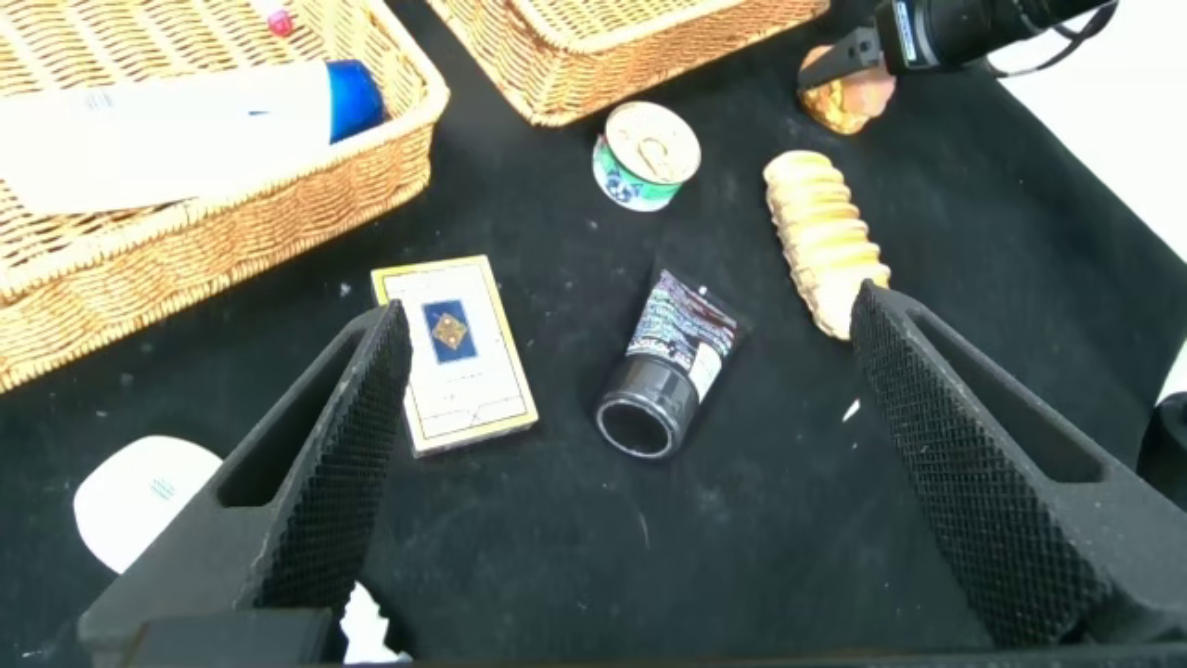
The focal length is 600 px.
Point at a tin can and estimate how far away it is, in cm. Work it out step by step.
Pixel: (650, 147)
Edges: (622, 205), (669, 110)
Size in the image = √((669 - 622)² + (205 - 110)²) = 106 px
Real size ≈ 7.0 cm
Distance from the camera = focal length · real size / size in the image = 600 · 7.0 / 106 = 39.6 cm
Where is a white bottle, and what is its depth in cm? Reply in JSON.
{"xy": [167, 140], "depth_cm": 27.2}
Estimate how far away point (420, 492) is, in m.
0.283
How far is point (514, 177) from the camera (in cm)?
37.3
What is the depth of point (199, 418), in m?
0.266
